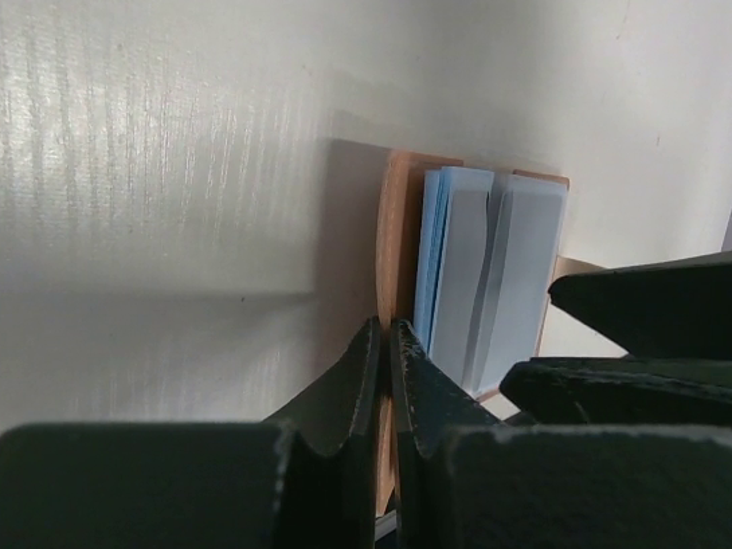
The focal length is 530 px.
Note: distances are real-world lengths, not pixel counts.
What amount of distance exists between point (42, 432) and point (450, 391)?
0.068 m

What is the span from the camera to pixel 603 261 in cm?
31.9

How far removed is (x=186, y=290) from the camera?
0.124 metres

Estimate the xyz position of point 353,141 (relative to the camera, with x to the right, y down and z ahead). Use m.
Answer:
(-0.004, -0.038, 0.149)

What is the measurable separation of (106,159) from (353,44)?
0.234 ft

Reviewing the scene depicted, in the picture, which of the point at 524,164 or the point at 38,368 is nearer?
the point at 38,368

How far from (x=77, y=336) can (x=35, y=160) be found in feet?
0.118

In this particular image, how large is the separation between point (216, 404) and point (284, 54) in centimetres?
9.0

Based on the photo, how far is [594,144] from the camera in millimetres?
267

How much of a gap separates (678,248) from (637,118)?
0.207 m

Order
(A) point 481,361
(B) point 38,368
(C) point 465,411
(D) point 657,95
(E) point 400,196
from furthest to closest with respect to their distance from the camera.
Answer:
(D) point 657,95, (A) point 481,361, (E) point 400,196, (B) point 38,368, (C) point 465,411

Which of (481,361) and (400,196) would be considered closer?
(400,196)

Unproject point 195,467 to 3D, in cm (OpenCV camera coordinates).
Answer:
(-1.0, 1.2, 3.2)

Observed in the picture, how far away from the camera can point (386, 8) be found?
145mm

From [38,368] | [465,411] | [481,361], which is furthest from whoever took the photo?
[481,361]

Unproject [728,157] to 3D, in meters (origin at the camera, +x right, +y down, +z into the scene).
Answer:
(0.376, -0.121, 0.522)

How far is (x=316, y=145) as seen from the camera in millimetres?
140

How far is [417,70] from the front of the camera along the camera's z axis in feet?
0.523

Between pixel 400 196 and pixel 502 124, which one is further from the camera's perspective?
pixel 502 124

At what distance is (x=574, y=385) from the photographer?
140 millimetres

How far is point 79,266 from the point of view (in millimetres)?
106

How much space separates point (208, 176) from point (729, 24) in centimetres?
47.0

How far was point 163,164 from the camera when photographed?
112 mm
